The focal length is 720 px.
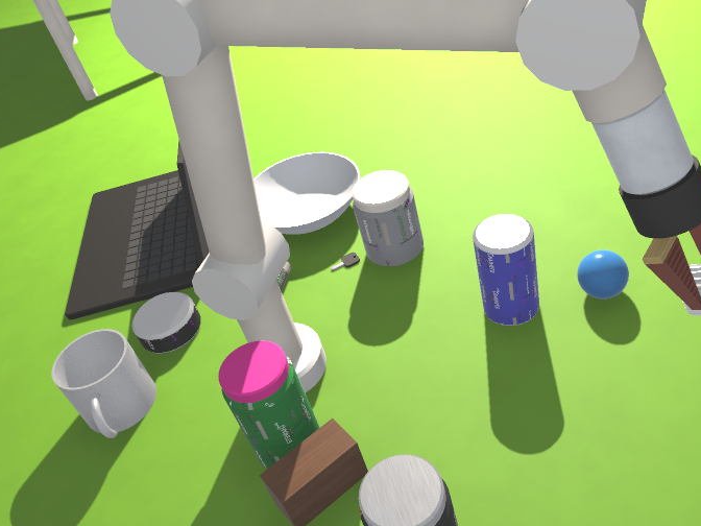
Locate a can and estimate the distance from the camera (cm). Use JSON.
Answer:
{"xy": [507, 268], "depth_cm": 78.0}

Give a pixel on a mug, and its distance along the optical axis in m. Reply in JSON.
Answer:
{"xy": [113, 391], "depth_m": 0.827}

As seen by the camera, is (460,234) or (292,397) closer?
(292,397)

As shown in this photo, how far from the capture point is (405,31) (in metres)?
0.490

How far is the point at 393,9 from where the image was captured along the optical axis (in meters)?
0.483

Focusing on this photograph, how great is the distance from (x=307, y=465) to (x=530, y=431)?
0.755 ft

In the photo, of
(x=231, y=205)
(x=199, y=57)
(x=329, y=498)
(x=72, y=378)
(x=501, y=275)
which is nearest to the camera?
(x=199, y=57)

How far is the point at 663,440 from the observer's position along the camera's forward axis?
0.695m

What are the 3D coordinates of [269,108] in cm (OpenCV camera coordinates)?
(-15.4, -29.6, 138.0)

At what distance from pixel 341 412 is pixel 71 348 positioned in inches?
13.26

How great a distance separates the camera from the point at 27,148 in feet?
4.878

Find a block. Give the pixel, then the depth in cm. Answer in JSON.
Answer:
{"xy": [315, 473], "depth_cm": 69.4}

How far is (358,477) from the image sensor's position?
0.736m

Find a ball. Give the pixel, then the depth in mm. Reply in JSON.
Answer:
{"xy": [603, 273], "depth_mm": 806}

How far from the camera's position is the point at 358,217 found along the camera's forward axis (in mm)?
930

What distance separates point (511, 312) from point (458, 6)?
43.6cm

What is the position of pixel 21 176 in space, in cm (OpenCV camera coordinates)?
(-63.5, -16.6, 140.2)

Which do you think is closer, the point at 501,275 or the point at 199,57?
the point at 199,57

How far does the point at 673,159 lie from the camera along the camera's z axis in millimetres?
493

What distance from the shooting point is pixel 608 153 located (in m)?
0.511

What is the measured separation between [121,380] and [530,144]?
680mm
